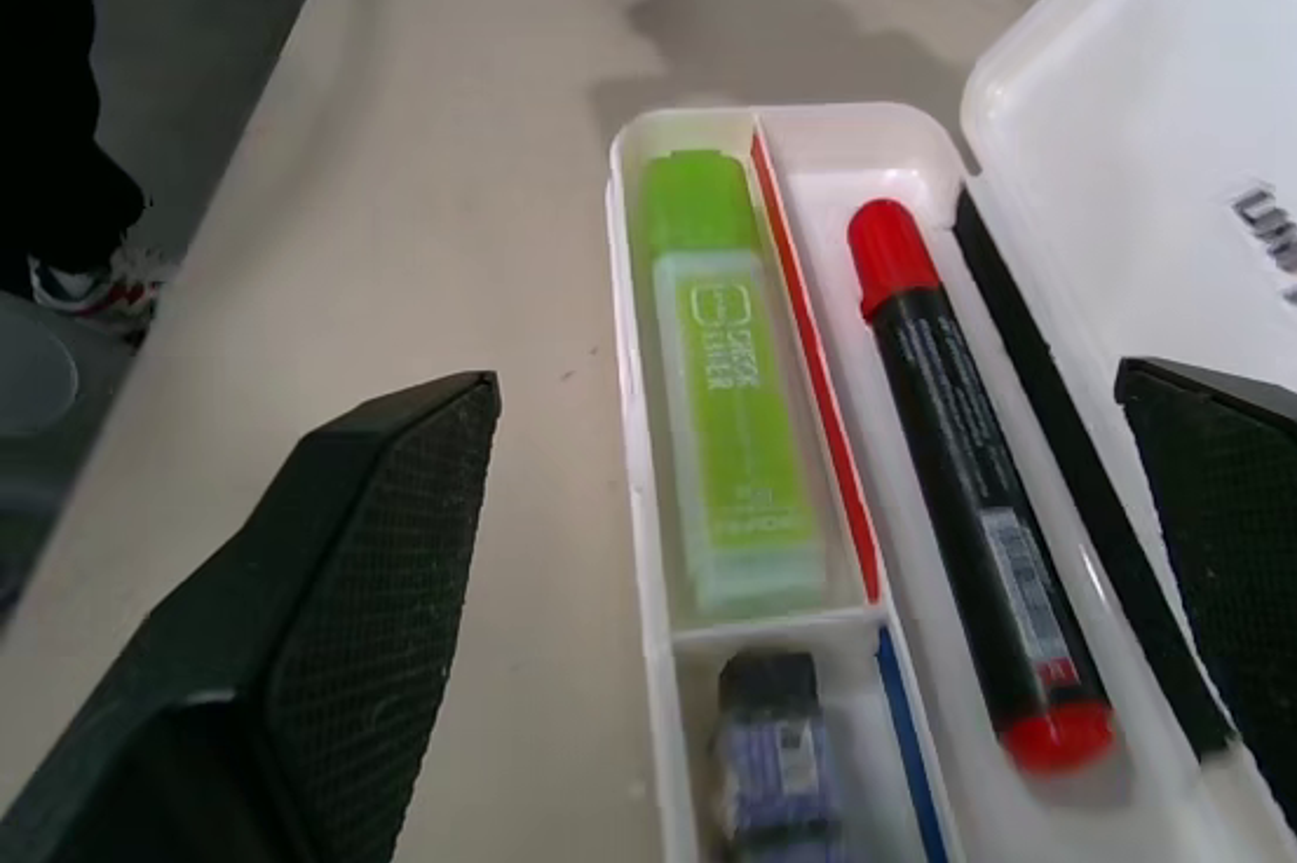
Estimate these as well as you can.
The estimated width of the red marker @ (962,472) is 0.7 inches.
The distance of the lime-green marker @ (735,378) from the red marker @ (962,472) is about 1.9 inches.
